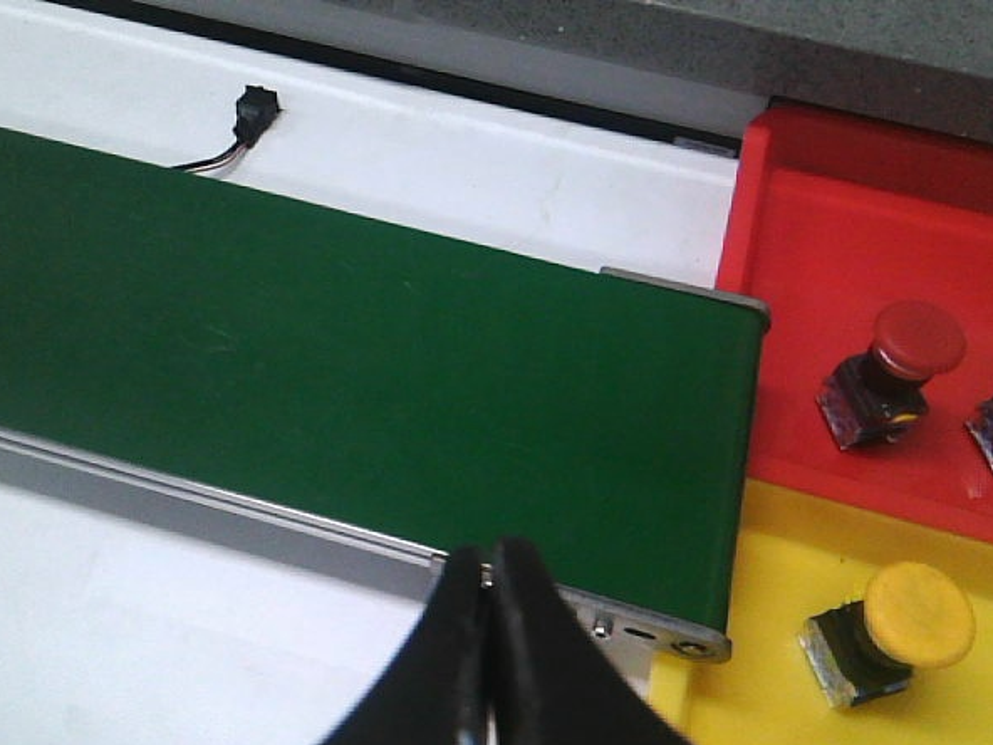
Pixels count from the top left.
Work out how far left or right the yellow-capped button at (918, 613) is from the claw. In cm, please.
Right 15cm.

From the jaws, how far left or right is the yellow tray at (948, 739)? In cm, please.
Right 19cm.

depth of the yellow tray
In cm, please.
35cm.

what is distance of the red-capped button at (918, 344) to the camera
In cm, please.
36cm.

remaining gripper advance to the yellow-capped button at (918, 613)? In cm, please.
15cm.

